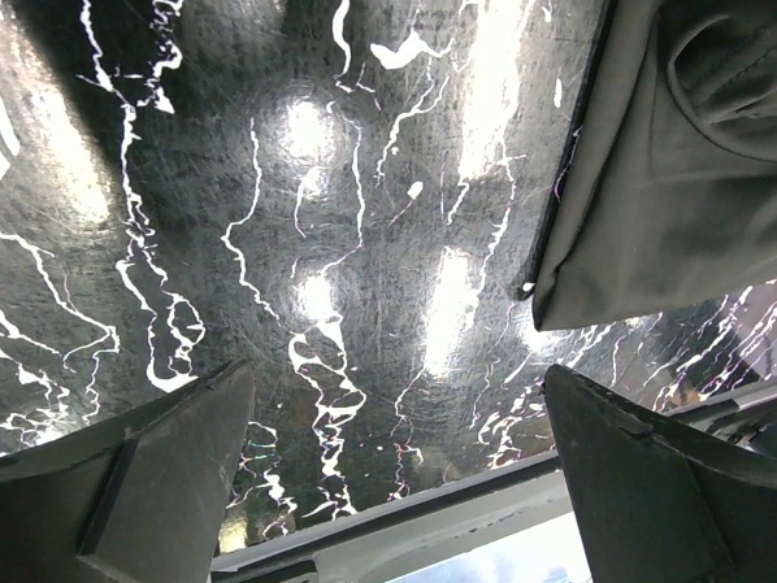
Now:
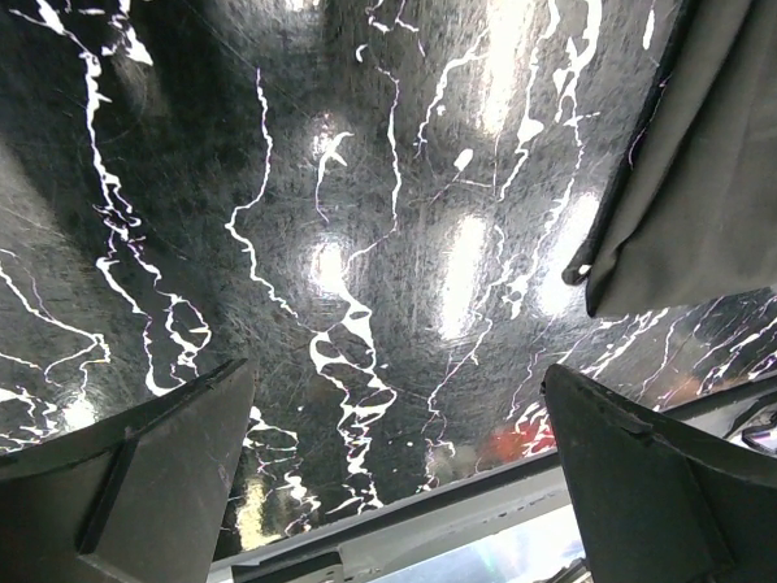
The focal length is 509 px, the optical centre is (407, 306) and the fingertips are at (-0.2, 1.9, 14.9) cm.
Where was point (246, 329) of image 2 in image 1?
[234, 328]
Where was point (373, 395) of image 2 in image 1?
[345, 396]
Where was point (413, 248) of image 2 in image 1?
[376, 262]
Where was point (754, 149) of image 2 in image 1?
[660, 190]
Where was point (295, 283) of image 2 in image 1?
[277, 289]
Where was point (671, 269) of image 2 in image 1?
[600, 288]
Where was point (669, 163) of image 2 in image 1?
[589, 198]
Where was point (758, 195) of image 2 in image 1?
[667, 228]
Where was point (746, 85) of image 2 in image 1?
[639, 137]
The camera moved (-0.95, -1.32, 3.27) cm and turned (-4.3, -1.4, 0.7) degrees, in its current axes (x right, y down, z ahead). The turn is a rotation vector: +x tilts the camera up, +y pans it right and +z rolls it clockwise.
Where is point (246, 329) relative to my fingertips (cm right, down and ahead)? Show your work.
In image 1: (234, 328)
Lens distortion: small
Without the rotation = (234, 328) rotated by (4.3, 1.4, -0.7) degrees = (248, 292)
Shift in y = 292 − 329 = -37 px
Pixels from centre = 292 − 306 = -14 px
Depth = (focal length × move down − pixels from centre × move ahead) ÷ shift = (509 × (-1.32) − (-14) × 3.27) ÷ (-37) = (-671.88 − (-45.78)) ÷ (-37) = -626.1 ÷ (-37) = 16.9 cm
Right of the camera = (x − centre x) × depth ÷ focal length = (246 − 407) × 16.9 ÷ 509 = -5.3 cm
Down from the camera = (y − centre y) × depth ÷ focal length = (329 − 306) × 16.9 ÷ 509 = 0.8 cm
Offset = (right, down, depth) − fingertips = (-5.3, 0.8, 16.9) − (-0.2, 1.9, 14.9) = (-5.1, -1.1, 2.0) cm
If I closed now, would that point be between the fingertips? no
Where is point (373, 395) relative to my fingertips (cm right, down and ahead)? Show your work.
In image 1: (345, 396)
Lens distortion: small
Without the rotation = (345, 396) rotated by (4.3, 1.4, -0.7) degrees = (359, 358)
Shift in y = 358 − 395 = -37 px
Pixels from centre = 358 − 306 = 52 px
Depth = (focal length × move down − pixels from centre × move ahead) ÷ shift = (509 × (-1.32) − 52 × 3.27) ÷ (-37) = (-671.88 − 170.04) ÷ (-37) = -841.92 ÷ (-37) = 22.8 cm
Right of the camera = (x − centre x) × depth ÷ focal length = (373 − 407) × 22.8 ÷ 509 = -1.5 cm
Down from the camera = (y − centre y) × depth ÷ focal length = (395 − 306) × 22.8 ÷ 509 = 4.0 cm
Offset = (right, down, depth) − fingertips = (-1.5, 4.0, 22.8) − (-0.2, 1.9, 14.9) = (-1.3, 2.1, 7.9) cm
If I closed now, would that point be between the fingertips? no
